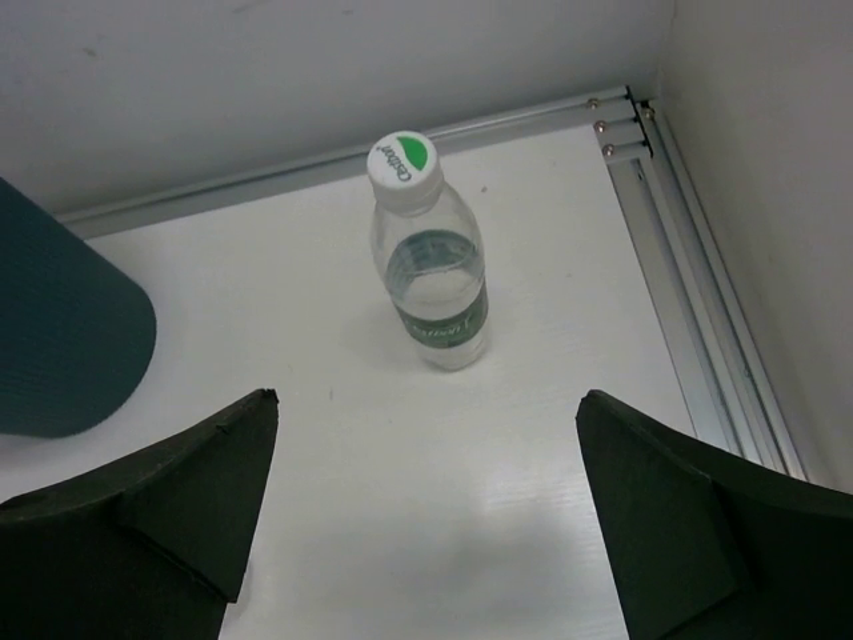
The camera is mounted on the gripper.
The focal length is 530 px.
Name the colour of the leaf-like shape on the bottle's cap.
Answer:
Green.
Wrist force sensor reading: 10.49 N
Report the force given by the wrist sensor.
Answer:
10.49 N
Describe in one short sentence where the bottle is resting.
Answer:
The bottle is standing on a white surface.
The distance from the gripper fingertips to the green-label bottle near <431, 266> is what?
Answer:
around 0.136 meters
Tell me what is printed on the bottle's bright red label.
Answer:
The label isn't red; it's green.
